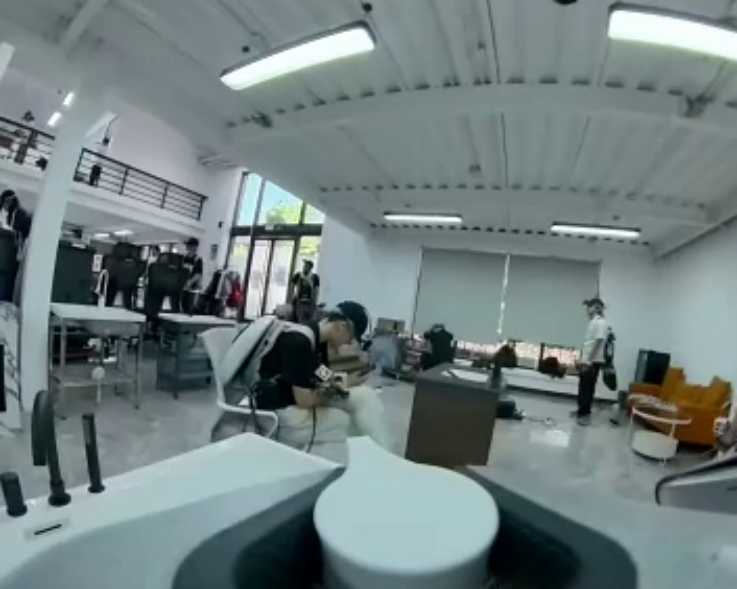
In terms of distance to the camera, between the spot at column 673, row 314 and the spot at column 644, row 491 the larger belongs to the spot at column 673, row 314.
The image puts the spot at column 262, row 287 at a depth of 536 cm.
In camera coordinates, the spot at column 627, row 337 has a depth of 419 cm.
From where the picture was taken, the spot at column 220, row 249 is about 552 cm away.
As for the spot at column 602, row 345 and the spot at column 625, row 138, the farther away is the spot at column 602, row 345.
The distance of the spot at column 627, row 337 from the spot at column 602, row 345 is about 139 cm.
